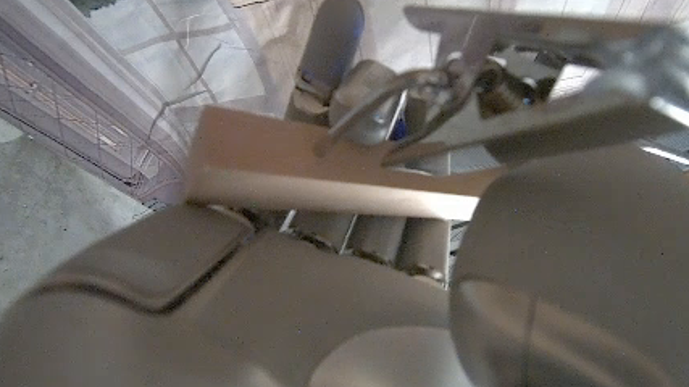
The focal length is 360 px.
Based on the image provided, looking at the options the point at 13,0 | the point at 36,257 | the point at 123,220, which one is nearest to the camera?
the point at 13,0

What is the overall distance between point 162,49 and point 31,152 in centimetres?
40.3

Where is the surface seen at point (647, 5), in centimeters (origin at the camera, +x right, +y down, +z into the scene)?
(46.3, -26.5, 48.3)

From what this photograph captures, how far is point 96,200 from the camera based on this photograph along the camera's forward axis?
0.881 metres

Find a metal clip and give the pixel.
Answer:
(541,76)

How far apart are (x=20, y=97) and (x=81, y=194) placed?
332 mm

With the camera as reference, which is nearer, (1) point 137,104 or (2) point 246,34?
(2) point 246,34

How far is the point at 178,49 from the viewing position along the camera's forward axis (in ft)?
1.780

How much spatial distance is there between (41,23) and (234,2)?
237 millimetres

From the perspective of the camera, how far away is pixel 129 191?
79.2cm

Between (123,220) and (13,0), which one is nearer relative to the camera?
(13,0)

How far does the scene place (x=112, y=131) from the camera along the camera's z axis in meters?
0.656

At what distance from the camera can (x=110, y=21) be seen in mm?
502

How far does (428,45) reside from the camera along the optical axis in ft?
1.604

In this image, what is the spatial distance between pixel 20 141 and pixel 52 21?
13.85 inches

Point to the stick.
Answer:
(315, 176)

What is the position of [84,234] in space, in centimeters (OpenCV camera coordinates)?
(-53.6, 7.7, 82.9)

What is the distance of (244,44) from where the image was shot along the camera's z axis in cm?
52.9

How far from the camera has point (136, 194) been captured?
0.804 meters
